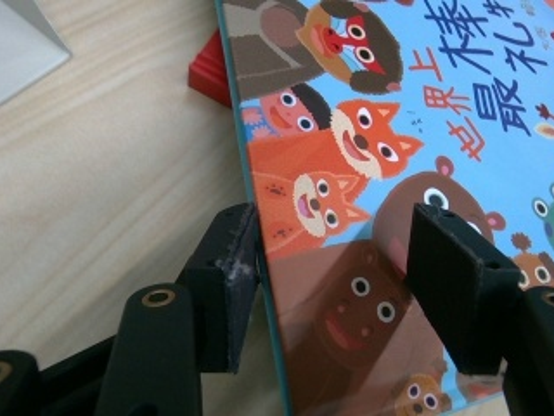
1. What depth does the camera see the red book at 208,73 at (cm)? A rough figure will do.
14 cm.
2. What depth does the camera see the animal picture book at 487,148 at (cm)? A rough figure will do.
14 cm.
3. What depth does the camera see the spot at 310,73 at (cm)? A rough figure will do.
13 cm.
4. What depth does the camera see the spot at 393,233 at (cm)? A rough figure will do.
10 cm.
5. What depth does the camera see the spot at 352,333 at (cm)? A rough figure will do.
10 cm.
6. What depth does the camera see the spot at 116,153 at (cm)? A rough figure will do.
13 cm.
